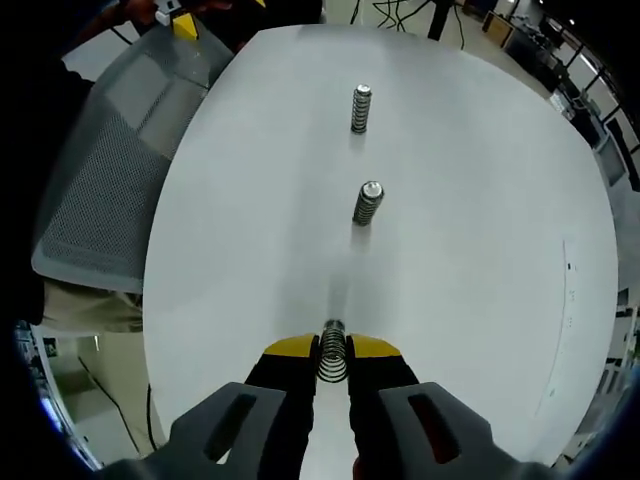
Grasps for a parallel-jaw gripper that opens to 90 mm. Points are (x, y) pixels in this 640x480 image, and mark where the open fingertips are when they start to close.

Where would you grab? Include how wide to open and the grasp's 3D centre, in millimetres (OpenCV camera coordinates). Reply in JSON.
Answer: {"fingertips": [[342, 198], [389, 217]], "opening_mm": 37, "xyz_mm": [28, -26, 151]}

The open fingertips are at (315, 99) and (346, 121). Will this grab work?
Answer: No

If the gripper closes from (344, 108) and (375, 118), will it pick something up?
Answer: Yes

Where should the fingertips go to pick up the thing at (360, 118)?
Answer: [[344, 114], [376, 110]]

